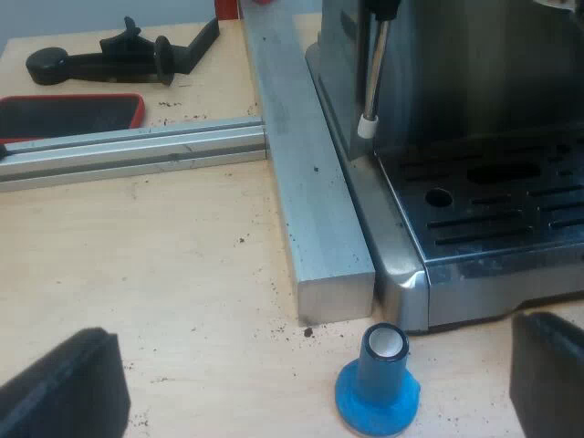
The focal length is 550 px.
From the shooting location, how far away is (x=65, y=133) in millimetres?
507

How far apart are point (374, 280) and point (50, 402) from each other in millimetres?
286

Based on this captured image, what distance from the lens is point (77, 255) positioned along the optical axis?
425mm

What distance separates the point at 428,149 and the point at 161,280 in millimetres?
222

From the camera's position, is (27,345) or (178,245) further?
(178,245)

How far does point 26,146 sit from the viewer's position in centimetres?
47.8

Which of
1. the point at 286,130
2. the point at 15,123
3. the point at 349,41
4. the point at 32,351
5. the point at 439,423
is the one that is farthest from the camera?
the point at 15,123

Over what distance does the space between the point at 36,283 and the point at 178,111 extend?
22.3cm

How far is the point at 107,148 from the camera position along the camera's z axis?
0.472 meters

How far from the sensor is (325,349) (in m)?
0.365

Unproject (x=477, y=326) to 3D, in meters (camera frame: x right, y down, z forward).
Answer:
(0.121, 0.063, 0.376)

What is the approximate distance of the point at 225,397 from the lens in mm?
344

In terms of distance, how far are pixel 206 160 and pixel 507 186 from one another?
0.821 ft

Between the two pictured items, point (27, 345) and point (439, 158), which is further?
point (439, 158)

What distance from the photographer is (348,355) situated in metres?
0.362

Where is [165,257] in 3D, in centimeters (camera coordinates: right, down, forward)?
(-10.2, 1.9, 42.2)

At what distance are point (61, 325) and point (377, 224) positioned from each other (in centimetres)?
22.6

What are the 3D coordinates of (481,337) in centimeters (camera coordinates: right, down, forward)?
(12.1, 6.9, 37.0)

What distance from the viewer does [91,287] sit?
1.324 ft

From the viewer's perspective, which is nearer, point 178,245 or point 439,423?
point 439,423

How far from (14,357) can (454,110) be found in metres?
0.349

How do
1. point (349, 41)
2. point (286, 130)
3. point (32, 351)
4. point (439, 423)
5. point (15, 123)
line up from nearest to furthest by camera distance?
1. point (439, 423)
2. point (32, 351)
3. point (349, 41)
4. point (286, 130)
5. point (15, 123)

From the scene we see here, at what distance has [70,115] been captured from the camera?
1.727 feet
